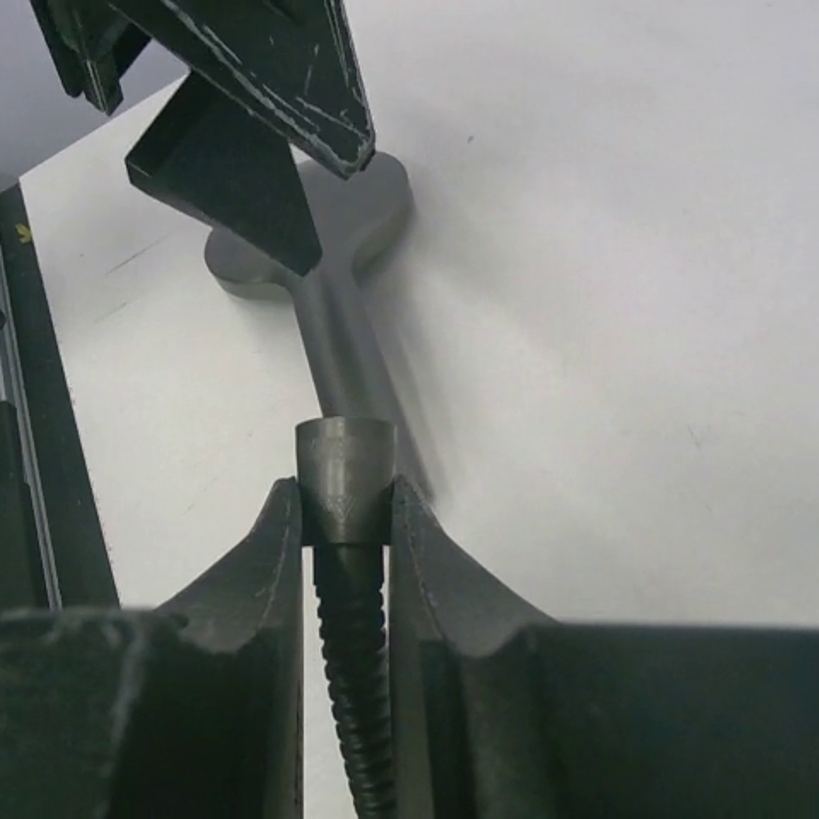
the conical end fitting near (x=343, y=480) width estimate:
0.019 m.
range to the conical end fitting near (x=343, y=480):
0.132 m.
